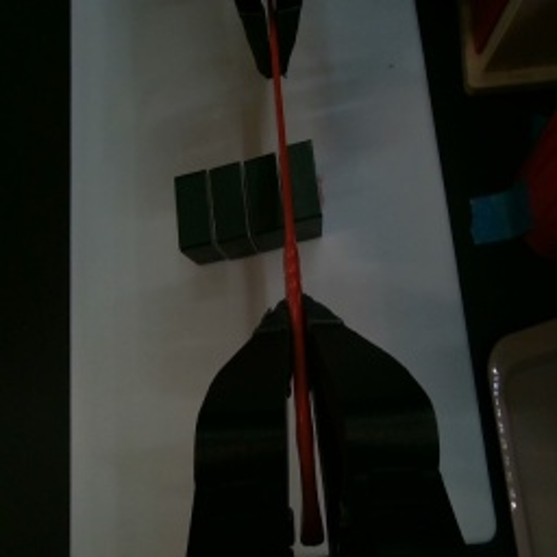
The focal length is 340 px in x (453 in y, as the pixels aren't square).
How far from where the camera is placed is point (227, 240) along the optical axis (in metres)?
0.21

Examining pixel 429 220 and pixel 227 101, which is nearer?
pixel 429 220

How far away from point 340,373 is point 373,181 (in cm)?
18.3

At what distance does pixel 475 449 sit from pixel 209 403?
0.662 feet

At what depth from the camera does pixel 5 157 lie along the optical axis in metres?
0.29

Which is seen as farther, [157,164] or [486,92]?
[157,164]

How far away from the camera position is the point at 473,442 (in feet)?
0.70

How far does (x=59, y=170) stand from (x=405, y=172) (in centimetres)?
27.5

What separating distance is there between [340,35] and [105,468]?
29.9cm

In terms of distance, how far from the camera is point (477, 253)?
226 millimetres

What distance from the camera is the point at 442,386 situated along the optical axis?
0.22 m

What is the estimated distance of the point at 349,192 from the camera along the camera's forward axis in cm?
24.7

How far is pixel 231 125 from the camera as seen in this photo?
0.27 metres

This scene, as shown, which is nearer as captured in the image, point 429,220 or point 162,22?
point 429,220

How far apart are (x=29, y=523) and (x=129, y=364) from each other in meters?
0.11

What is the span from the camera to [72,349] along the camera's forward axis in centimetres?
25.5

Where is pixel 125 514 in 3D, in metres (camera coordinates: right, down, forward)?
(-0.108, 0.122, 0.233)

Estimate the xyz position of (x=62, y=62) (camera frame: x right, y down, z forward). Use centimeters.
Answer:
(-19.1, -14.2, 29.4)

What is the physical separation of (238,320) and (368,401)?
17.6 cm

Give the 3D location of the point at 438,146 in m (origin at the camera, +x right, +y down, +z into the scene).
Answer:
(0.112, -0.071, 0.241)

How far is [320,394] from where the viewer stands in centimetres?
9.6
